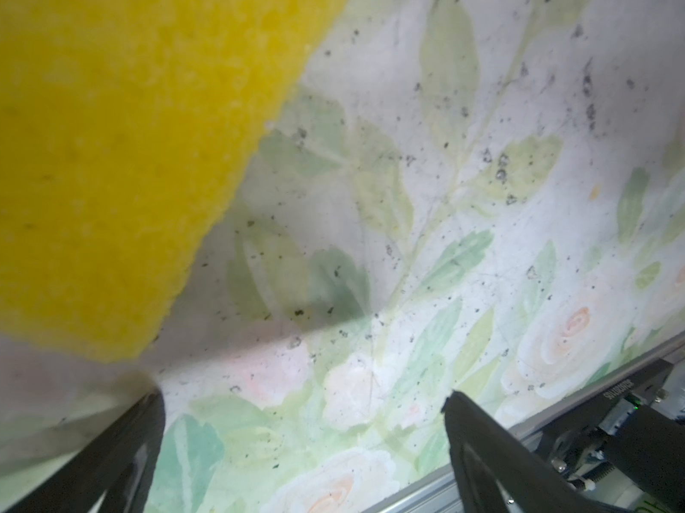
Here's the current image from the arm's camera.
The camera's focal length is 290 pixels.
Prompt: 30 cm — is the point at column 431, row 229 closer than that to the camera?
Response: yes

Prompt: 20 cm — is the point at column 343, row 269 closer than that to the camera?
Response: yes

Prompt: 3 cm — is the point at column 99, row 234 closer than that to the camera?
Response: no

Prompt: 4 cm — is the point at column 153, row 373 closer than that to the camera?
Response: no

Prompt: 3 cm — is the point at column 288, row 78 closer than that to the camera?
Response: no

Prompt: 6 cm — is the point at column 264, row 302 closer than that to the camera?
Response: no

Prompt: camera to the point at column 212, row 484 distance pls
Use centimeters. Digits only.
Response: 11.5

